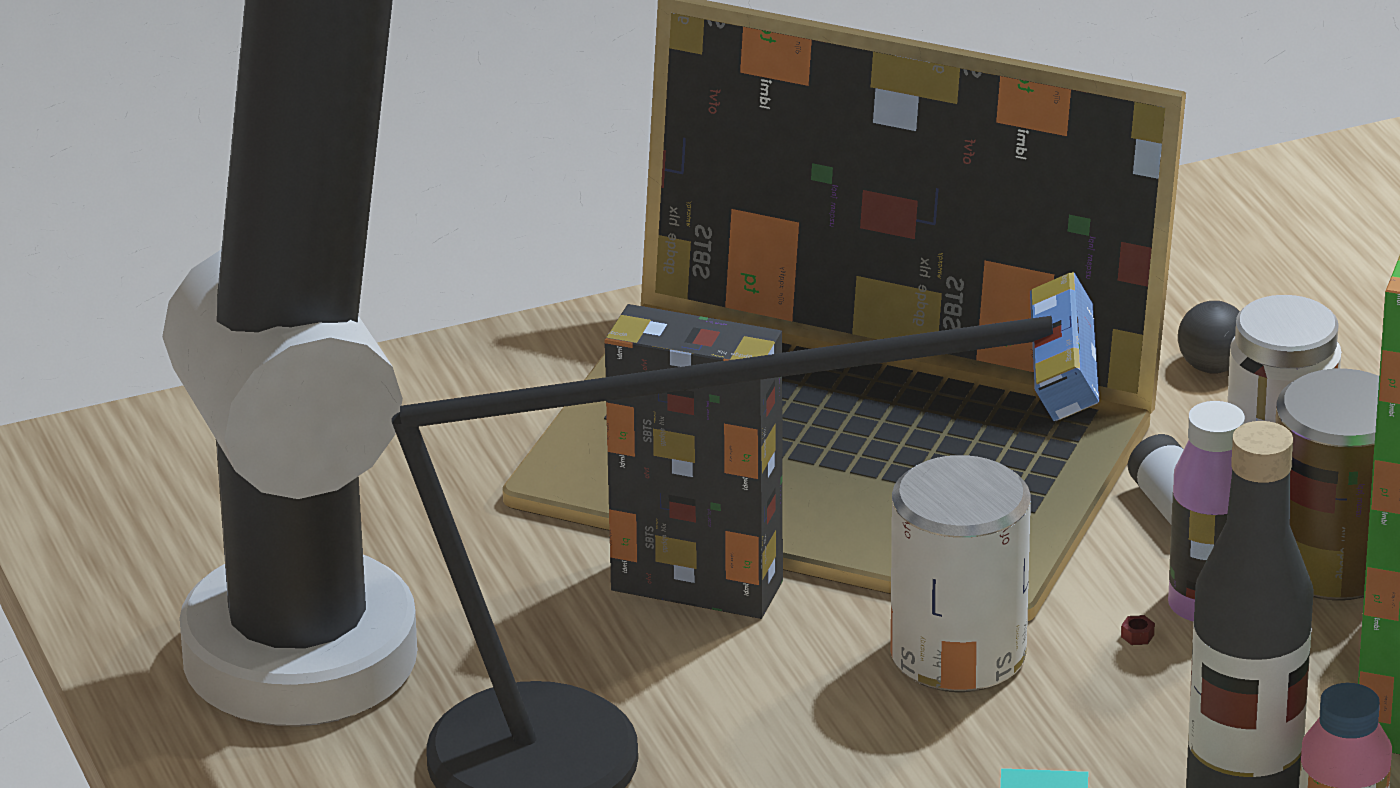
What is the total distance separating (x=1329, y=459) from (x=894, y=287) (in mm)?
335

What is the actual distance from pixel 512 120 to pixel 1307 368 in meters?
2.093

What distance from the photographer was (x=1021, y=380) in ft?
10.331

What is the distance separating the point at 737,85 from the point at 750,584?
337 mm

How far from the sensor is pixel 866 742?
9.464 feet

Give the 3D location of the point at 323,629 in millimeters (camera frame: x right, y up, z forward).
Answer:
(-202, -126, 2900)

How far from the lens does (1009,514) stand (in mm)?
2869

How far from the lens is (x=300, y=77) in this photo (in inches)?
107.05

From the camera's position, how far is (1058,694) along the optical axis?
114.89 inches

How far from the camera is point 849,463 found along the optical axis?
3081 mm

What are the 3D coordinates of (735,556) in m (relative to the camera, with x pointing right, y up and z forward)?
(0.019, -0.089, 2.960)

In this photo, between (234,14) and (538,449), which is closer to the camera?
(538,449)

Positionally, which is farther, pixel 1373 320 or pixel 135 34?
pixel 135 34

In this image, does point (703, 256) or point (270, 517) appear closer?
point (270, 517)

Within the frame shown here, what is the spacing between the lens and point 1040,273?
3.119 m

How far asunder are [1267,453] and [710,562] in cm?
39.2

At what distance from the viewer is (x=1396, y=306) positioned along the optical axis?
272.0cm

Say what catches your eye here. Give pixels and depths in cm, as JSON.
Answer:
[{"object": "bottle", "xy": [1251, 629], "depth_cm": 273.9}, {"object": "box", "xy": [695, 467], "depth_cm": 293.6}]
